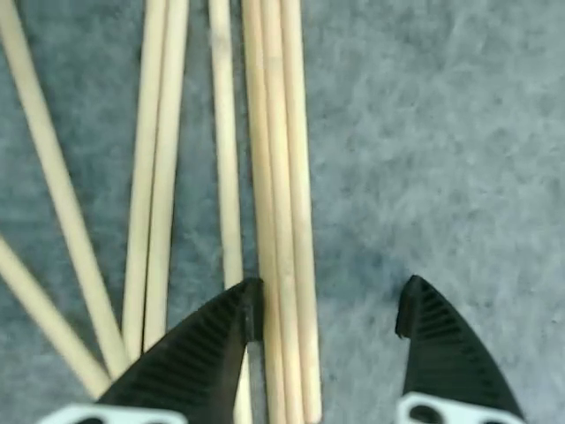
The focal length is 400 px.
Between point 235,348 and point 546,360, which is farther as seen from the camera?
point 546,360

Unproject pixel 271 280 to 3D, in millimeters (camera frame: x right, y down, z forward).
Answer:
(-6, 20, 115)

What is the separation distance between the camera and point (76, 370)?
112 millimetres

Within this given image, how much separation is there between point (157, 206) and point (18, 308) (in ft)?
0.16

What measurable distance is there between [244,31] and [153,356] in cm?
8.6

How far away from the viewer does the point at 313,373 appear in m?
0.12

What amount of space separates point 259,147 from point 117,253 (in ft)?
0.16

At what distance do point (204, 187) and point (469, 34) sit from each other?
89 mm

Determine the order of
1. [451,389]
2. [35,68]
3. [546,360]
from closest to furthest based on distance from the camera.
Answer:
[451,389] → [35,68] → [546,360]

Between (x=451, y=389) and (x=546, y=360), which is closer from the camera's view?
(x=451, y=389)

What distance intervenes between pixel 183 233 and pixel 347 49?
71 mm

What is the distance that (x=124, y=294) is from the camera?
0.11 meters

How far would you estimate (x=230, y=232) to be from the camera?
113 millimetres

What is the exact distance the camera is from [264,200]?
0.11m

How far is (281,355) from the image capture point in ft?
0.39

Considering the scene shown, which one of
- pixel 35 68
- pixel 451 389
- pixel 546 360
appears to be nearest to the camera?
pixel 451 389

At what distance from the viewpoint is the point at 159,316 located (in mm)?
113

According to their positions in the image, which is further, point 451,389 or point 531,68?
point 531,68

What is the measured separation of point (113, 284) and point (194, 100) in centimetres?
5.7

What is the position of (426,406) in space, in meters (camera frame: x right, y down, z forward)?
(0.025, 0.036, 0.075)

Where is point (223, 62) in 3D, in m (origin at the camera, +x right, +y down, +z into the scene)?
(-0.019, -0.041, 0.109)

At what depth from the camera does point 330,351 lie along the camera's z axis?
0.398 feet

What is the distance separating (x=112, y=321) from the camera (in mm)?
112
